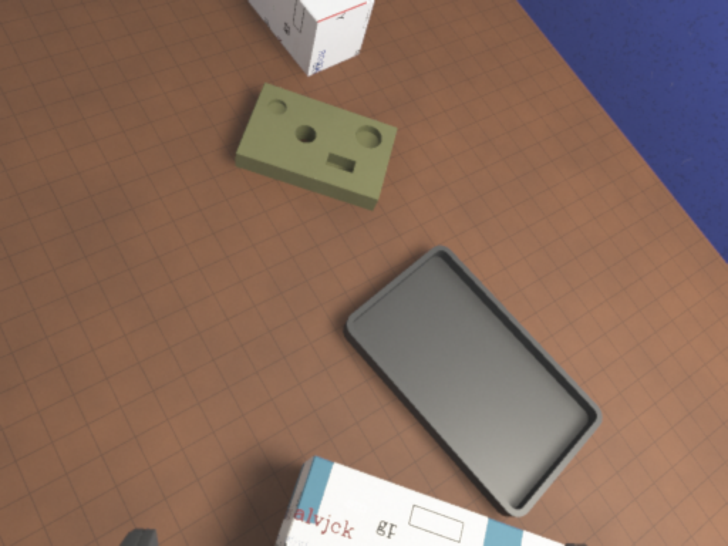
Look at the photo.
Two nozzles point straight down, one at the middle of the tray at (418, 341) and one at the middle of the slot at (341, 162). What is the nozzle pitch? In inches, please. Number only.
6
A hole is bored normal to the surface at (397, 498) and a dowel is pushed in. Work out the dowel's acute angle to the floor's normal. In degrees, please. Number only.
0
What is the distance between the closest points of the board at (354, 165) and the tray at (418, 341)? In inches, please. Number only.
2
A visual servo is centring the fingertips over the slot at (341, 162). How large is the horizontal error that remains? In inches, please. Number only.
9
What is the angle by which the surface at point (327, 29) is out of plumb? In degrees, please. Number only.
0
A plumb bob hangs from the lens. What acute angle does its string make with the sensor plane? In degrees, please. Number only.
64
